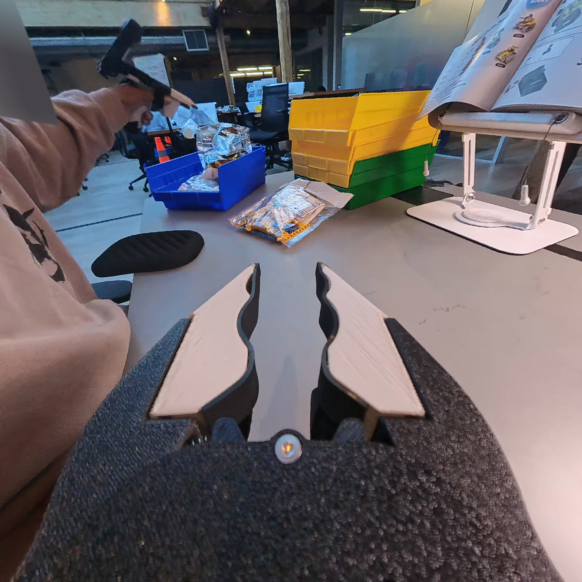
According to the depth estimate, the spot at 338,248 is 16.4 inches from the camera.
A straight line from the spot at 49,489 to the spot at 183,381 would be 8.3 inches long.
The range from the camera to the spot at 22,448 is 6.6 inches.
